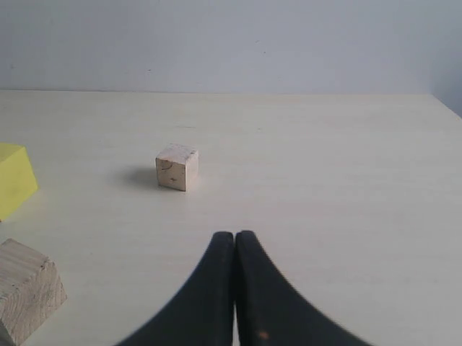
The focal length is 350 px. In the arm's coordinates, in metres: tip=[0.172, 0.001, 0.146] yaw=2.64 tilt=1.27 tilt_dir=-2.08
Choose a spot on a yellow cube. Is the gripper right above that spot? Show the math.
Yellow cube: pixel (18, 183)
Spot straight below the gripper: below the picture
Gap right in the picture ≈ -0.230 m
Gap up in the picture ≈ 0.228 m
Picture right, in the arm's axes = (cos(yaw), sin(yaw)) = (cos(2.64), sin(2.64)) = (-0.877, 0.481)
Picture up, in the arm's axes = (-sin(yaw), cos(yaw)) = (-0.481, -0.877)
Move = gap right * picture right + gap up * picture up = -0.230 * (-0.877, 0.481) + 0.228 * (-0.481, -0.877) = (0.092, -0.311) m
Goal = tip + move = (0.172, 0.001) + (0.092, -0.311) = (0.264, -0.310) m
Length of the move = sqrt(0.092^2 + (-0.311)^2) = 0.324 m
Lined up (within 0.02 m)? 0.324 >= 0.02, so no
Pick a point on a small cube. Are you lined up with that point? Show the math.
Small cube: pixel (177, 162)
Spot straight below the gripper: below the picture
Gap right in the picture ≈ -0.056 m
Gap up in the picture ≈ 0.253 m
Picture right, in the arm's axes = (cos(yaw), sin(yaw)) = (cos(2.64), sin(2.64)) = (-0.877, 0.481)
Picture up, in the arm's axes = (-sin(yaw), cos(yaw)) = (-0.481, -0.877)
Move = gap right * picture right + gap up * picture up = -0.056 * (-0.877, 0.481) + 0.253 * (-0.481, -0.877) = (-0.073, -0.249) m
Goal = tip + move = (0.172, 0.001) + (-0.073, -0.249) = (0.099, -0.248) m
Length of the move = sqrt((-0.073)^2 + (-0.249)^2) = 0.259 m
Lined up (within 0.02 m)? 0.259 >= 0.02, so no
